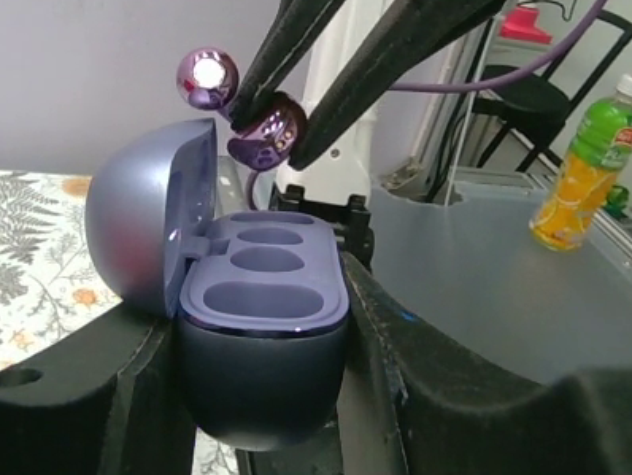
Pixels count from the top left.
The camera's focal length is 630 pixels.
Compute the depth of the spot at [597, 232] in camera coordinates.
about 83.9 cm

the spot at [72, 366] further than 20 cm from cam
no

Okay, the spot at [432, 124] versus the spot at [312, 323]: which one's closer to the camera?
the spot at [312, 323]

